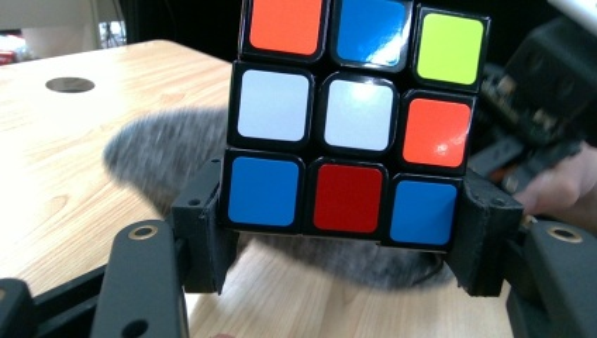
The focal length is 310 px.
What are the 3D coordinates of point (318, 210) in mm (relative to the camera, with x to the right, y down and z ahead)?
(6, 11, 79)

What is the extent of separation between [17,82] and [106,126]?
0.444 ft

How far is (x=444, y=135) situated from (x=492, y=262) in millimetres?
33

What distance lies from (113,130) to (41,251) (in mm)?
154

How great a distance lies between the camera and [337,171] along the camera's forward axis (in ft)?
0.253

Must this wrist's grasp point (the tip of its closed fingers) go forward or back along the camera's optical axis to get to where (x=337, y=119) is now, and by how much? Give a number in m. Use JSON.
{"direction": "back", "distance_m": 0.037}

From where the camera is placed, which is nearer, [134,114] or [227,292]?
[227,292]

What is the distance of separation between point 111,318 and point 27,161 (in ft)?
0.927

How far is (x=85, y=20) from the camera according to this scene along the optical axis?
1.547 m

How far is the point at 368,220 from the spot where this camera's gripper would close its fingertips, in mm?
34

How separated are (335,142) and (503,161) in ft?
0.400

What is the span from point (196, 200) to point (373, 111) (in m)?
0.049

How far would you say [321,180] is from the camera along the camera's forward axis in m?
0.078

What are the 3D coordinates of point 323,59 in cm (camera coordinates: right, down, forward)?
(0.7, -2.7, 7.6)

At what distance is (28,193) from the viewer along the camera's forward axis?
0.225 metres

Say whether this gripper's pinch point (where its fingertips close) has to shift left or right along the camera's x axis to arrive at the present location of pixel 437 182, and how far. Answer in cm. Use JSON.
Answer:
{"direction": "right", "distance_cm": 2.6}

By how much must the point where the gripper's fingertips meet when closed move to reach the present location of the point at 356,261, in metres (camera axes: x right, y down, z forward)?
(0.014, 0.032, 0.013)

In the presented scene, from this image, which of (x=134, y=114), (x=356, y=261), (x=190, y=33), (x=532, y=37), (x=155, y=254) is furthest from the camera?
(x=190, y=33)

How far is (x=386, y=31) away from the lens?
0.241 feet

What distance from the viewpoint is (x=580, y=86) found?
14.3 centimetres

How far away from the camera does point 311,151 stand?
0.079 m

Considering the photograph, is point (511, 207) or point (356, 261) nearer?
point (511, 207)

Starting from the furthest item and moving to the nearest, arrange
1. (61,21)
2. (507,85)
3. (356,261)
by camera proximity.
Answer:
(61,21) > (507,85) > (356,261)

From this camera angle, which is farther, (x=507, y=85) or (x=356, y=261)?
(x=507, y=85)

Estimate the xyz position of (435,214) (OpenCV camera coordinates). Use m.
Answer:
(0.036, 0.012, 0.080)

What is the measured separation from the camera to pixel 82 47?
1621mm

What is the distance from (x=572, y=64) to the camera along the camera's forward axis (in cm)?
14.2
